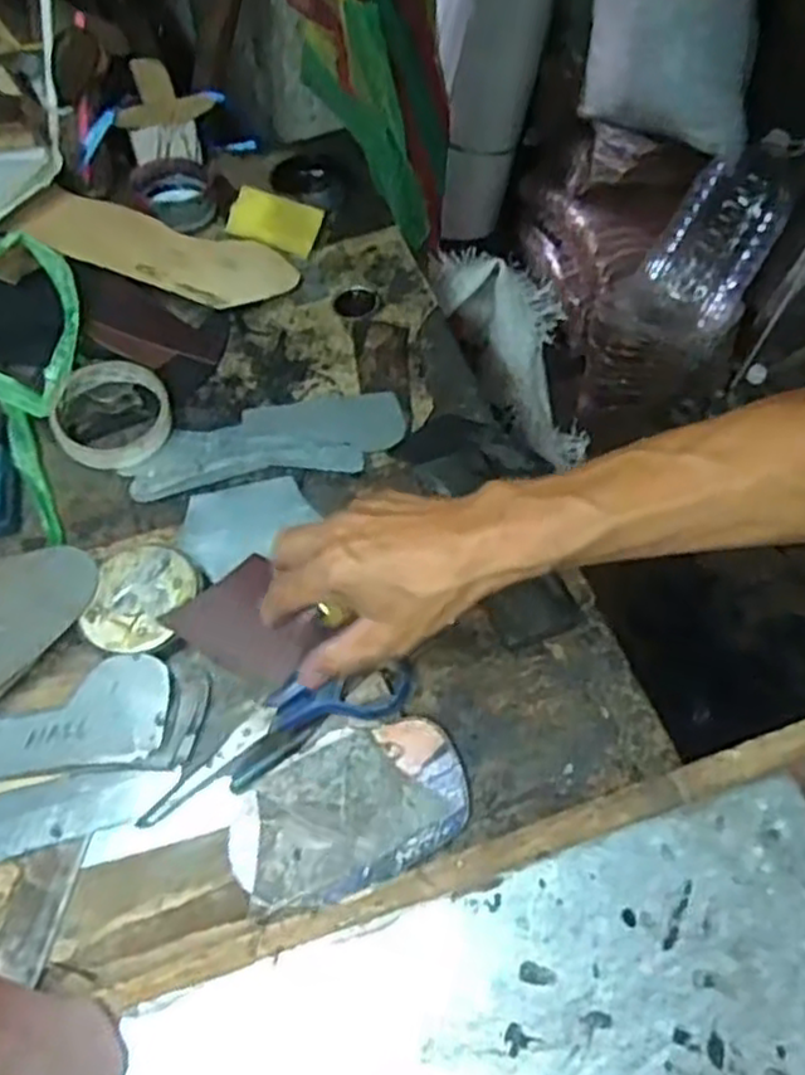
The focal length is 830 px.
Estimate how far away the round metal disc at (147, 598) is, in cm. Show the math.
Edge pixels: (170, 546), (106, 652)
Physical size ≈ 8.0 cm
Size in pixels = sqrt((170 - 106)^2 + (652 - 546)^2) = 124 px
Distance = focal length * physical size / size in pixels = 830 * 8.0 / 124 = 53.5 cm
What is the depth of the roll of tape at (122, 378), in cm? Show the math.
Edge pixels: (48, 417), (172, 416)
Physical size ≈ 9.6 cm
Size in pixels = sqrt((172 - 48)^2 + (417 - 416)^2) = 124 px
Distance = focal length * physical size / size in pixels = 830 * 9.6 / 124 = 64.3 cm
